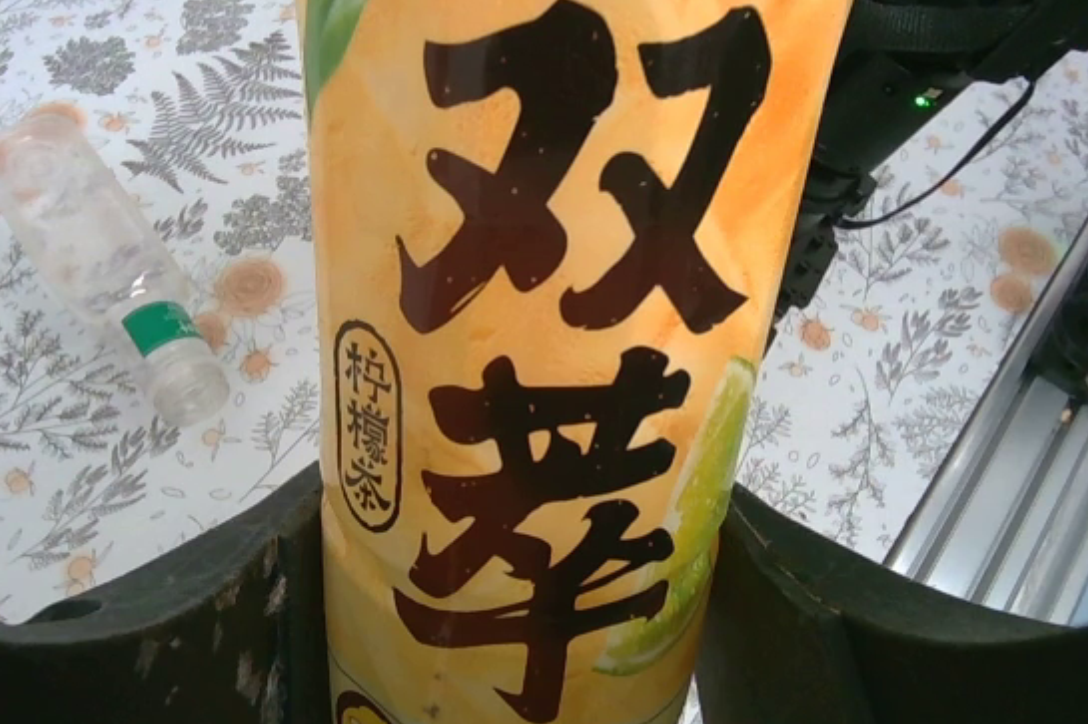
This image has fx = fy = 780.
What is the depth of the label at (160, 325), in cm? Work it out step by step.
True size ≈ 2.9 cm
Edges: (131, 336), (187, 316)
Size in the image = √((187 - 131)² + (336 - 316)²) = 59 px
Distance from the camera = focal length · true size / size in the image = 780 · 2.9 / 59 = 38.3 cm
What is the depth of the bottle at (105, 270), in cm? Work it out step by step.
True size ≈ 6.7 cm
Edges: (62, 302), (156, 235)
Size in the image = √((156 - 62)² + (302 - 235)²) = 115 px
Distance from the camera = focal length · true size / size in the image = 780 · 6.7 / 115 = 45.4 cm
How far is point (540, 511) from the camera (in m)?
0.081
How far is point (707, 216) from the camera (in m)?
0.075
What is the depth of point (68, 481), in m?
0.411
